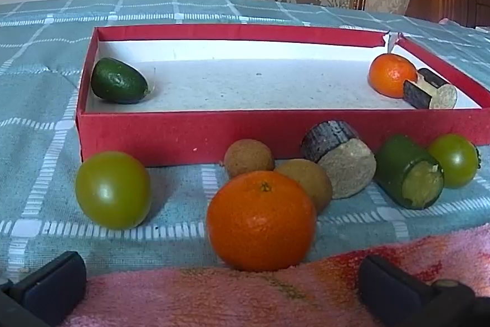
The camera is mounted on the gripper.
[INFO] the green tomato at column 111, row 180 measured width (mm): 33
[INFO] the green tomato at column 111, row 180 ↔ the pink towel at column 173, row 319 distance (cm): 7
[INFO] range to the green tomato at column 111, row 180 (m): 0.17
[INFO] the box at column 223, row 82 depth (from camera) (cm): 34
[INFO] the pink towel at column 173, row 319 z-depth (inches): 5
